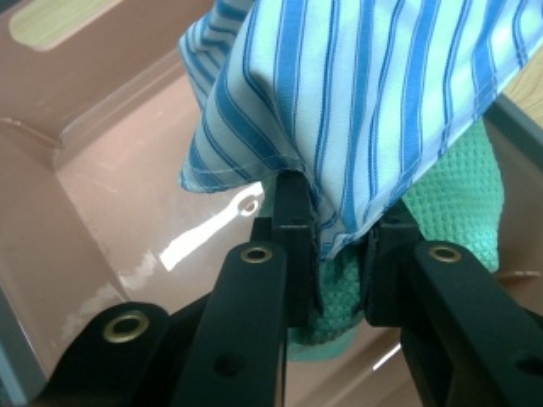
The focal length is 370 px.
- depth order the striped cloth at 367,102 vs the bin floor at 102,195 - farther: the bin floor
- pixel 302,36 distance from lens: 77mm
- camera depth of the green cloth at 452,211: 94mm
- d(the bin floor at 102,195, the green cloth at 452,211): 212mm
- closer: pixel 5,336 or pixel 2,92: pixel 5,336
- depth reading for pixel 263,114: 89mm
